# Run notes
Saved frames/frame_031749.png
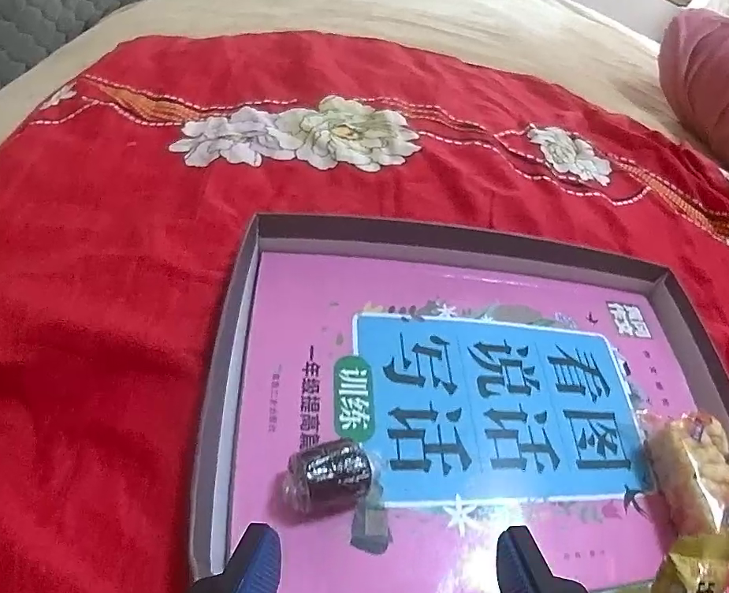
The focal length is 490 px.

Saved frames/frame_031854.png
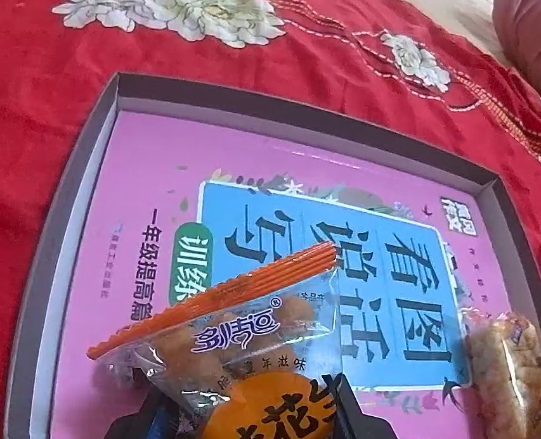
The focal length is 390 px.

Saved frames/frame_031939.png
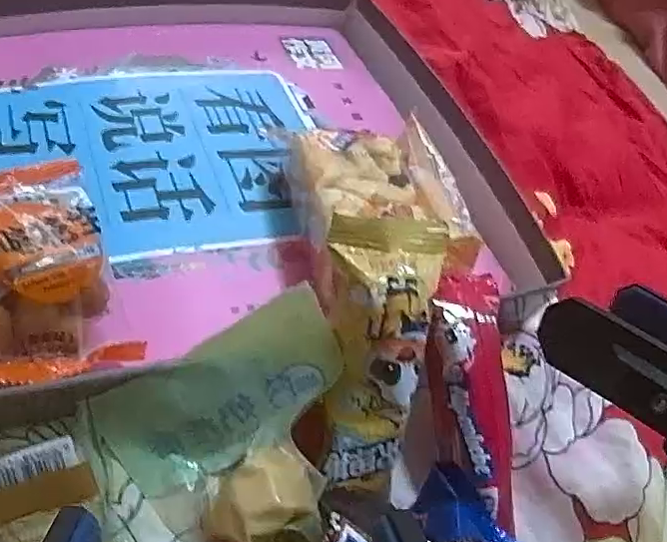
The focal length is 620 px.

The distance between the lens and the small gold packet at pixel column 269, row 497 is 16.4 cm.
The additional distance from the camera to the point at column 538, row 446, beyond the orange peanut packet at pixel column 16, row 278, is 8.1 cm.
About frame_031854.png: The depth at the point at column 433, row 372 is 19.4 cm.
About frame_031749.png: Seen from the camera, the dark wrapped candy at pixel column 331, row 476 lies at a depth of 18.1 cm.
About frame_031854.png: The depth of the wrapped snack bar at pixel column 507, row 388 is 17.1 cm.
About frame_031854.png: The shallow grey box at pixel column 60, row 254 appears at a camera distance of 15.4 cm.
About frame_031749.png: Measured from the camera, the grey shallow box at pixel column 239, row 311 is 24.9 cm away.
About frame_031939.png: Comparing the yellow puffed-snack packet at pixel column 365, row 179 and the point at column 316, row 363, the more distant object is the yellow puffed-snack packet at pixel column 365, row 179.
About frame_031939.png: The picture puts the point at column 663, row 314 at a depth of 19.0 cm.
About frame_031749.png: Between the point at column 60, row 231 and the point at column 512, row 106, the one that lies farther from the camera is the point at column 512, row 106.
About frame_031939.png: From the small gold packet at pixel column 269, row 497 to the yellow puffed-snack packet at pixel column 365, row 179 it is 13.5 cm.
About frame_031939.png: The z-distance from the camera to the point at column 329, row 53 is 35.1 cm.
